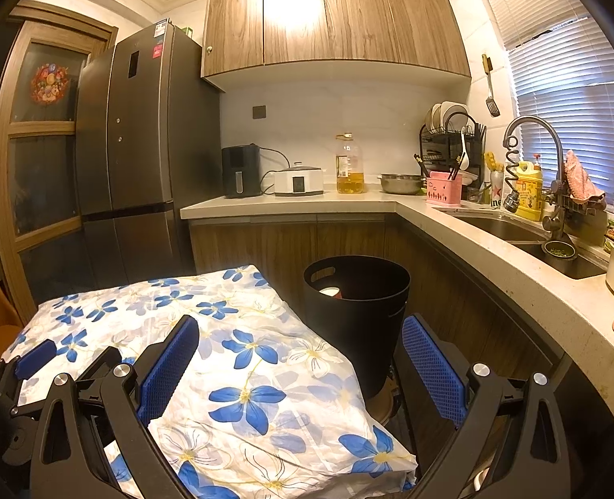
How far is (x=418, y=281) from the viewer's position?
0.77 metres

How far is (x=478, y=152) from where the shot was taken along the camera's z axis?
3.285 feet

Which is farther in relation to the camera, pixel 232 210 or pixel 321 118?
pixel 321 118

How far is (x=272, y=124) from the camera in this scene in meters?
1.43

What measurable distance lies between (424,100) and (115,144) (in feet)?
5.92

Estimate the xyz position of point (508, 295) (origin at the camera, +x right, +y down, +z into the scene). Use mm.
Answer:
(307, 70, 280)

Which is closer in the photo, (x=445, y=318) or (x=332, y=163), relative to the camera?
(x=445, y=318)

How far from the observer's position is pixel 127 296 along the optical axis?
20.90 inches

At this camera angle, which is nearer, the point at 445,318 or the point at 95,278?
the point at 445,318

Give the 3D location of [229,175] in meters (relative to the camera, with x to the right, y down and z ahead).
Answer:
(-0.424, -0.405, 1.277)

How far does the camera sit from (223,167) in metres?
1.29

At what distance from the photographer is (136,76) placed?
0.73 meters

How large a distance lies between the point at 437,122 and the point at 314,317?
122.5 centimetres

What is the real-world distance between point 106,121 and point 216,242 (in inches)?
34.87

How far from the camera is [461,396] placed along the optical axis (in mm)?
63

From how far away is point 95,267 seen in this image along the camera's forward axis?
1.07 meters

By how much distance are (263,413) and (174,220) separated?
978mm

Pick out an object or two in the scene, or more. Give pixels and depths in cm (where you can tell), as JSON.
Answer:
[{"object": "L-shaped counter", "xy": [382, 200], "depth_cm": 99.7}, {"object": "tap", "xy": [560, 154]}, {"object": "black round trash bin", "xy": [358, 309], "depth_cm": 39.6}]
